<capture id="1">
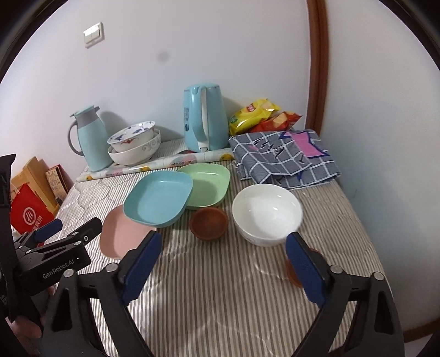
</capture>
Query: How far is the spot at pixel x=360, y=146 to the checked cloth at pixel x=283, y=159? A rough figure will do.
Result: 27 centimetres
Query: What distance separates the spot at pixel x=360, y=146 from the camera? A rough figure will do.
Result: 38 centimetres
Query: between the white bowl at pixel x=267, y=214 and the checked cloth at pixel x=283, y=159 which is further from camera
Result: the checked cloth
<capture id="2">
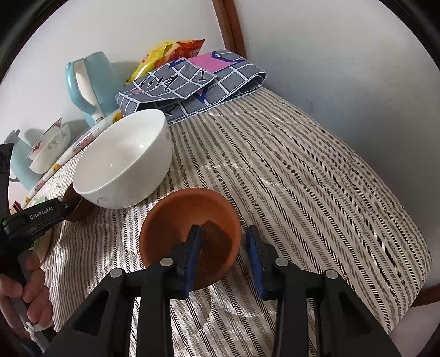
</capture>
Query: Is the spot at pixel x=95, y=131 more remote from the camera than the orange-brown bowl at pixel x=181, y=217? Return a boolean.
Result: true
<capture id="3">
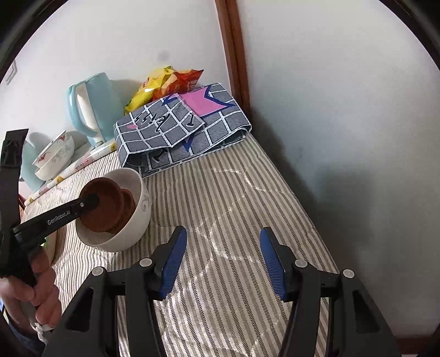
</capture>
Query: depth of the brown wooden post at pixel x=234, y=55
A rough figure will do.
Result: 41 centimetres
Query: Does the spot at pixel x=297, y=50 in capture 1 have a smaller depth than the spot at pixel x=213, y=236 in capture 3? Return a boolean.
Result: false
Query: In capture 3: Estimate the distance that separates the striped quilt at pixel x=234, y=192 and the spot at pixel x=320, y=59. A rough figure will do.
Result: 26 centimetres
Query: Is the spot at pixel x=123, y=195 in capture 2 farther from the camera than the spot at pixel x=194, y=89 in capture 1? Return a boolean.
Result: false
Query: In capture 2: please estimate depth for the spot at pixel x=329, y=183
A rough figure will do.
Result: 14 centimetres
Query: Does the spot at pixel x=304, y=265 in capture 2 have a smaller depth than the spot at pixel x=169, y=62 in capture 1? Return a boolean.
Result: true
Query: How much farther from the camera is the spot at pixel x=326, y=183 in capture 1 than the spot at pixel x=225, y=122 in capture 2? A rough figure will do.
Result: 17 centimetres
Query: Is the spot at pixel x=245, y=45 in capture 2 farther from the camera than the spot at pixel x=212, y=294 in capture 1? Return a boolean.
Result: true
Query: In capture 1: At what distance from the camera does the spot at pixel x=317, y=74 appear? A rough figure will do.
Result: 45 centimetres
